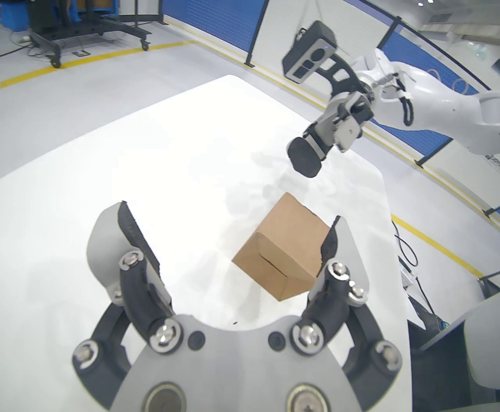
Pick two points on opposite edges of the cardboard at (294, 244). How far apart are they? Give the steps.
Real size ≈ 11.0 cm
Edge pixels: (261, 285), (317, 216)
Apparent size = sqrt((317 - 261)^2 + (285 - 216)^2) = 89 px
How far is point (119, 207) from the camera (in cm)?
9.1
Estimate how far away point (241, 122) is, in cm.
44.7
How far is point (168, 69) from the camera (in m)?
1.817
